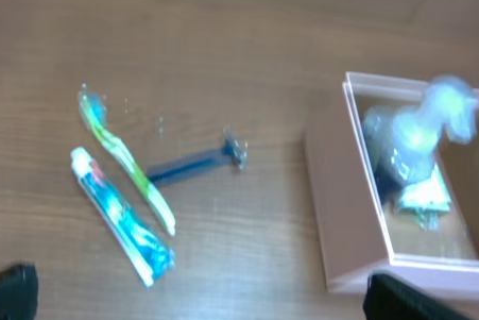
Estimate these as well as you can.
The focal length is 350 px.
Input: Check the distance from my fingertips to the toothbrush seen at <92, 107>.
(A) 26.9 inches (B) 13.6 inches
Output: (B) 13.6 inches
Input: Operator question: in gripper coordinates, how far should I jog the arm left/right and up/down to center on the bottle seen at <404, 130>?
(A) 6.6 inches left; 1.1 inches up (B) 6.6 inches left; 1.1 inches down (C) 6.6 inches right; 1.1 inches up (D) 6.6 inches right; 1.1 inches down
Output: (D) 6.6 inches right; 1.1 inches down
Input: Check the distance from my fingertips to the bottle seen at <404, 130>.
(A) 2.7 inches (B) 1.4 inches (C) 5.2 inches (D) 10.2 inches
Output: (D) 10.2 inches
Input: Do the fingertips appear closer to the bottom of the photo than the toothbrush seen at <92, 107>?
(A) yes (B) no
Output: (A) yes
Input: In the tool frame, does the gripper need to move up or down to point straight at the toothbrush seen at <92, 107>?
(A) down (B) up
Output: (A) down
